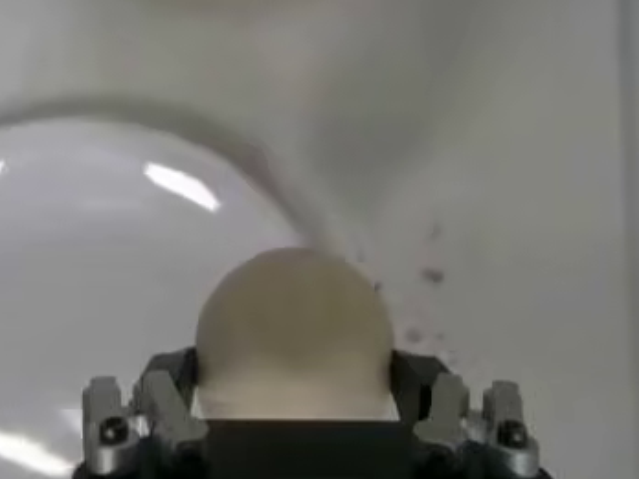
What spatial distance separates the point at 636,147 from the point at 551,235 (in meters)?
0.094

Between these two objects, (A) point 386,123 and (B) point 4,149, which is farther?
(A) point 386,123

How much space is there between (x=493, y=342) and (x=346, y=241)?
4.80 inches

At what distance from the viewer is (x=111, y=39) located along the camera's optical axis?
375mm

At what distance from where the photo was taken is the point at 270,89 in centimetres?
39.8

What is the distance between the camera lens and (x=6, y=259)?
0.348 metres

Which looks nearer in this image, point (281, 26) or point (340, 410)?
point (340, 410)

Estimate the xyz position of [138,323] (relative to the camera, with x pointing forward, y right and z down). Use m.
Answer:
(0.366, -0.113, 0.052)

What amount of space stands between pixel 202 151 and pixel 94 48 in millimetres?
98

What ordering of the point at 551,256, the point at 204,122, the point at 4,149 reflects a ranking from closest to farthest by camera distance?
the point at 4,149 → the point at 204,122 → the point at 551,256

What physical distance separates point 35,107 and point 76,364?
163 mm

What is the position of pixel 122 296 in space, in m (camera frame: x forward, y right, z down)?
(0.365, -0.123, 0.035)

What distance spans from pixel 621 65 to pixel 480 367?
248mm

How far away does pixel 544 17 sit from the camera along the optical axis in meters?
0.449

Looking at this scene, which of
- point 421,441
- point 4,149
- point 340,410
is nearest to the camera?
point 421,441

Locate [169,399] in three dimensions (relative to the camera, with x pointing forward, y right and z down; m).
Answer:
(0.164, -0.041, 0.044)

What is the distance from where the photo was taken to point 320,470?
14.7cm

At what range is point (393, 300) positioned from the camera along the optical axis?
0.407 m

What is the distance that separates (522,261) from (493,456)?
29.5 centimetres

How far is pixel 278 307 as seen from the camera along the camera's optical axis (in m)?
0.209

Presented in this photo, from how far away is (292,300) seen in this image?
8.31 inches

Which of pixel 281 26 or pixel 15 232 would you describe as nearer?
pixel 15 232

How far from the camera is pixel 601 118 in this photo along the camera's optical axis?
0.453m
